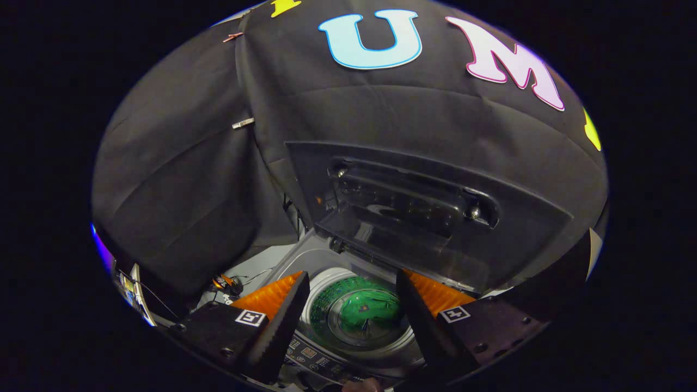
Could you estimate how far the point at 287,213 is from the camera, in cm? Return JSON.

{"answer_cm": 110.0}

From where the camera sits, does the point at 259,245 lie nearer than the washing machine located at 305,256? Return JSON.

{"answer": false}

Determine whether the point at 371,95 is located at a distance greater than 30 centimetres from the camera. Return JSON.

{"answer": true}

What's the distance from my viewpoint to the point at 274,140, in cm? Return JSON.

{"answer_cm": 71.9}

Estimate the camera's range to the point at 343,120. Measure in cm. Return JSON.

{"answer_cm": 53.0}

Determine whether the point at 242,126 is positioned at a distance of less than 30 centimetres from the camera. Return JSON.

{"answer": false}

